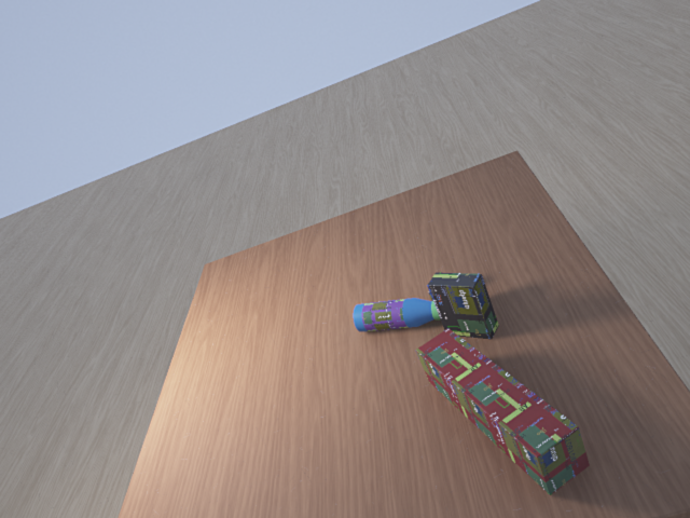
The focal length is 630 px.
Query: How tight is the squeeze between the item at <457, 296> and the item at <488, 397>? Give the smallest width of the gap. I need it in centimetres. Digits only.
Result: 4.6
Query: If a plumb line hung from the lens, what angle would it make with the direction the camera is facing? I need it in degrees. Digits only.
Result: 62
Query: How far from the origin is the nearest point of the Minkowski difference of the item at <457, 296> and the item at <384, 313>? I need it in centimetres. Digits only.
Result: 0.9
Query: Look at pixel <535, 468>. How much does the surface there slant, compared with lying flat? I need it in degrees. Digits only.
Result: 89
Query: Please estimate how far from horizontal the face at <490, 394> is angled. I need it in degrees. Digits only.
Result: 0
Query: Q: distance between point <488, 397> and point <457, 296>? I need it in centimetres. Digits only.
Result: 18.3
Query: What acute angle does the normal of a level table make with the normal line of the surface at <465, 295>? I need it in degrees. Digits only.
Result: 90
